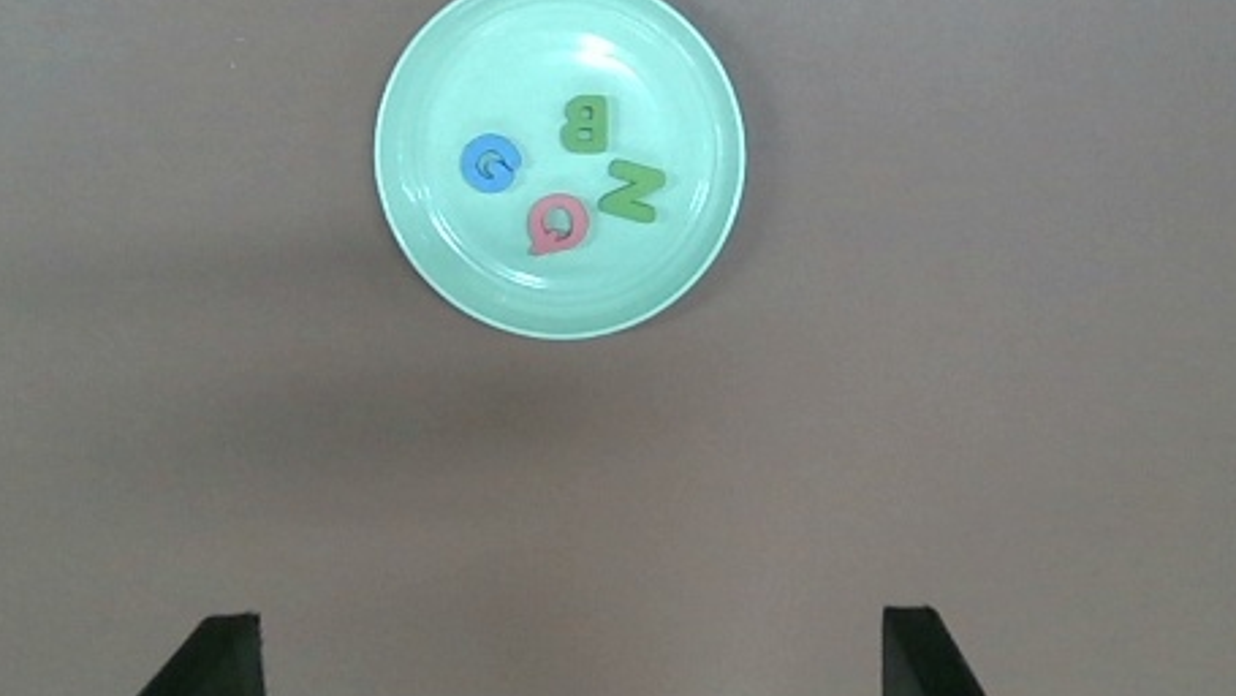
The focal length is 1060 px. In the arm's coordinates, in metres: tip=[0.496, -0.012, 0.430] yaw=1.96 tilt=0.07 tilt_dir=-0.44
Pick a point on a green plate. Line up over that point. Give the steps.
Green plate: pixel (560, 131)
Spot straight below the gripper: (652, 230)
Error right in the picture ≈ -0.049 m
Error up in the picture ≈ 0.056 m
Picture right, in the arm's axes = (cos(yaw), sin(yaw)) = (cos(1.96), sin(1.96)) = (-0.379, 0.925)
Picture up, in the arm's axes = (-sin(yaw), cos(yaw)) = (-0.925, -0.379)
Move = error right × picture right + error up × picture up = -0.049 × (-0.379, 0.925) + 0.056 × (-0.925, -0.379) = (-0.033, -0.067) m
Goal = tip + move = (0.496, -0.012) + (-0.033, -0.067) = (0.463, -0.079) m
Distance to move = √((-0.033)² + (-0.067)²) = 0.075 m
Lined up already (within 0.02 m)? 0.075 ≥ 0.02, so no
